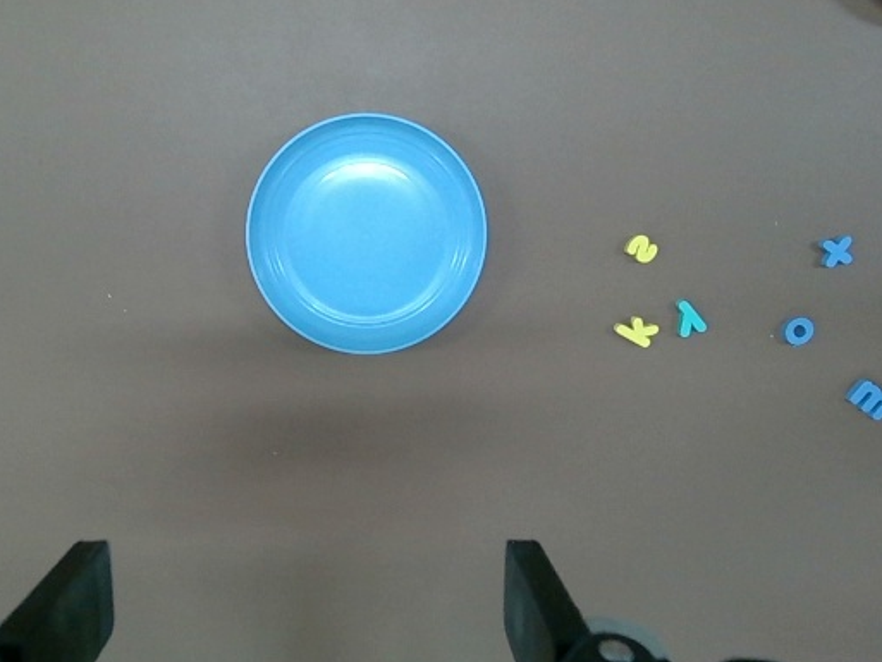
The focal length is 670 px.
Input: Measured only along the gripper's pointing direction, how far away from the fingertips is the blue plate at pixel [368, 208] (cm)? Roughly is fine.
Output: 40
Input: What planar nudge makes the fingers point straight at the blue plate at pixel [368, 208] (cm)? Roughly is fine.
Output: 2 right, 11 up
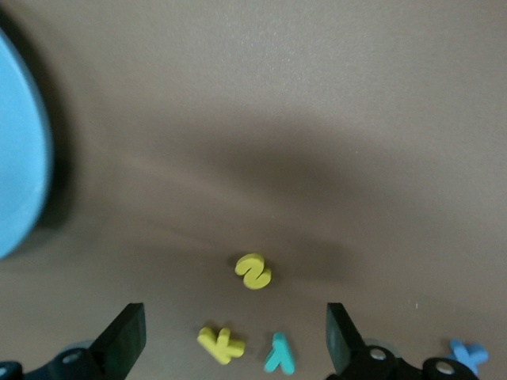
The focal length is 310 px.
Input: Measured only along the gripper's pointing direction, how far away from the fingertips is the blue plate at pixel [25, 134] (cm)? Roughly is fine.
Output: 3
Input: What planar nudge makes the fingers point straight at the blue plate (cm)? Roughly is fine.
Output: 13 left, 10 up
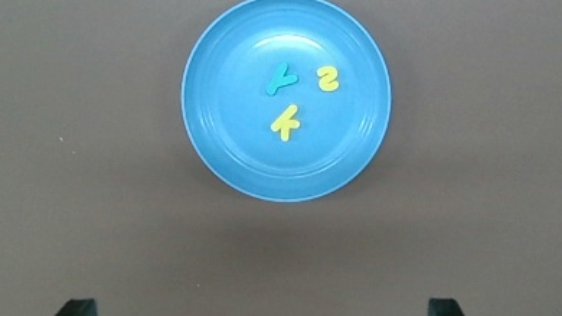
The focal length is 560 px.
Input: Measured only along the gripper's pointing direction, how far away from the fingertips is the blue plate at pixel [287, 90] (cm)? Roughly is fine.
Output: 38
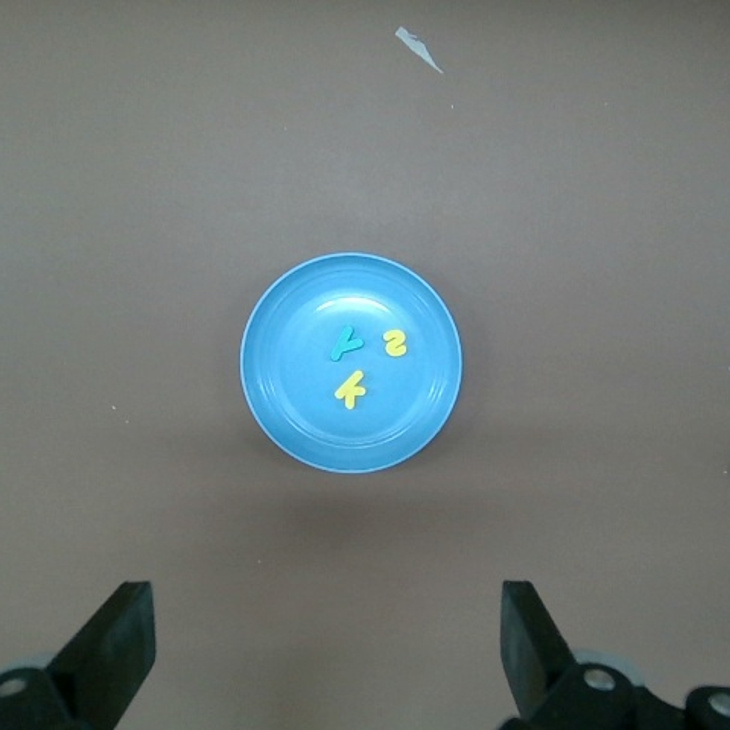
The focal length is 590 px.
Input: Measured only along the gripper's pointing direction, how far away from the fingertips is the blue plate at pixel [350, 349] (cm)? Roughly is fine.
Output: 38
